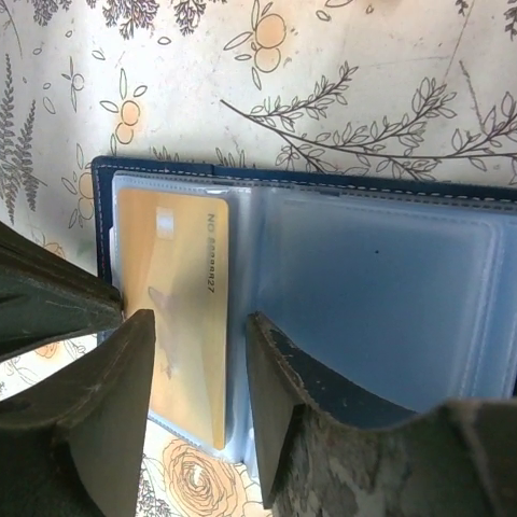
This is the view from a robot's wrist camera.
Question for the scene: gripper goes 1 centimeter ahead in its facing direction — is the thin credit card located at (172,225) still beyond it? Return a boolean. True
